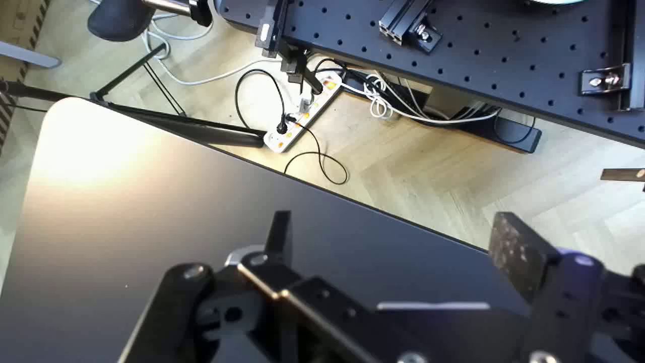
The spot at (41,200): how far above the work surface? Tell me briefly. The spot at (41,200) is 0 millimeters above the work surface.
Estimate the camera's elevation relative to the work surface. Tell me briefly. The lens's height over the work surface is 450 millimeters.
